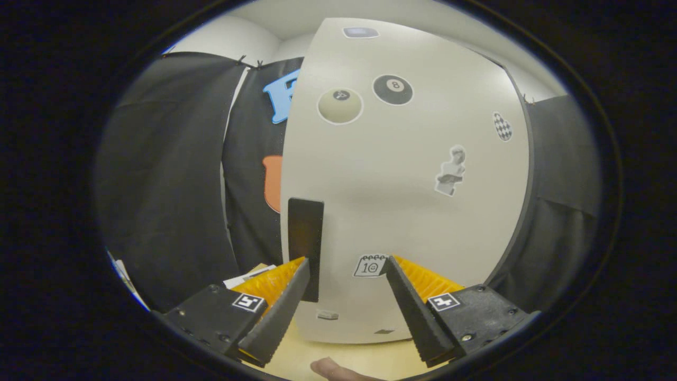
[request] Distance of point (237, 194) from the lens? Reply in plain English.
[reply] Estimated at 82.0 centimetres.
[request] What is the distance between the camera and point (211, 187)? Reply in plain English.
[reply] Maybe 75.3 centimetres.
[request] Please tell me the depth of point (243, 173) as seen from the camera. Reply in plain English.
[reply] The depth is 80.5 centimetres.
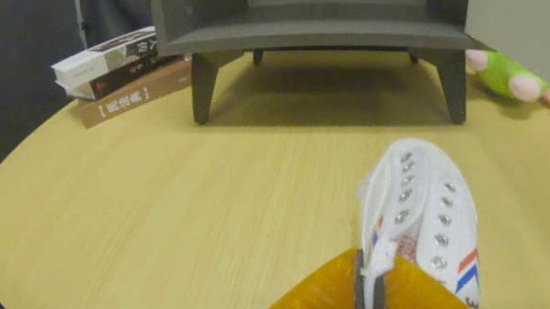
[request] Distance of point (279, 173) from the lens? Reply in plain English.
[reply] Estimated at 29.8 centimetres.
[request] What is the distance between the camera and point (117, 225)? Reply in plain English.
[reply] Maybe 26.0 centimetres.
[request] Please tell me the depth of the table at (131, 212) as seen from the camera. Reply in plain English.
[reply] The depth is 27.4 centimetres.
